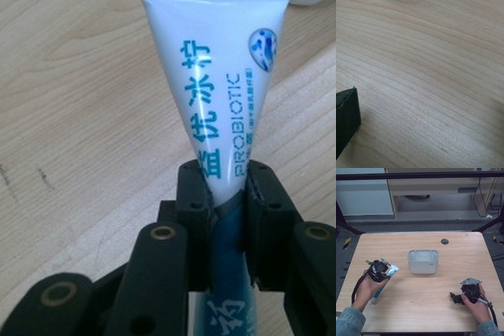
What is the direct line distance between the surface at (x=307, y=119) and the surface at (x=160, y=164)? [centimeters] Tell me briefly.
Measured in 3D, the distance from the surface at (x=307, y=119) to the surface at (x=160, y=164) is 8.6 centimetres.
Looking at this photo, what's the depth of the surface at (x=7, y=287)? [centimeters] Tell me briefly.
The surface at (x=7, y=287) lies at roughly 17.9 centimetres from the camera.
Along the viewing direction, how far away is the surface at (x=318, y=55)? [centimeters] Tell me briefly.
The surface at (x=318, y=55) is at a depth of 16.8 centimetres.
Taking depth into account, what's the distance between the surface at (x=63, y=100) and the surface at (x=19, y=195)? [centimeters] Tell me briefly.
The straight-line distance between the surface at (x=63, y=100) and the surface at (x=19, y=195) is 6.3 centimetres.
